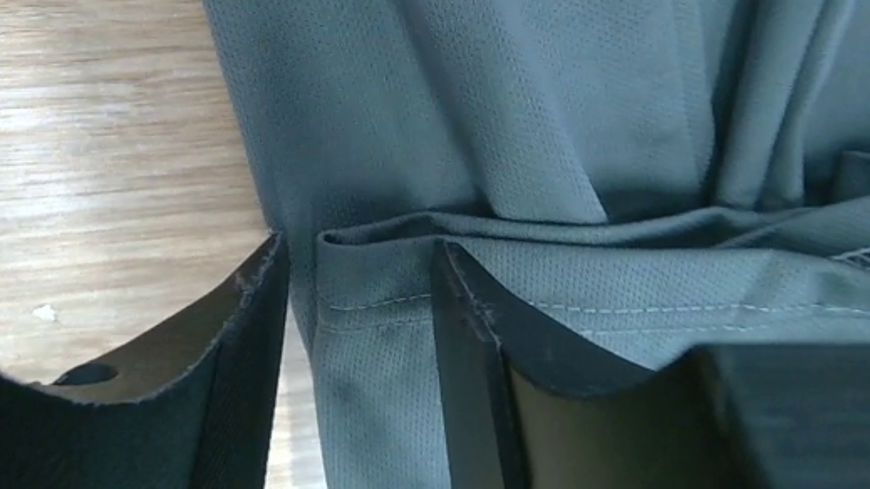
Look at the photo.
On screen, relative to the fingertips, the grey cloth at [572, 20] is higher.
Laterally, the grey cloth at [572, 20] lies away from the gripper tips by 4.5 cm to the right.
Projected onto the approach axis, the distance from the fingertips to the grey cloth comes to 3.3 cm.
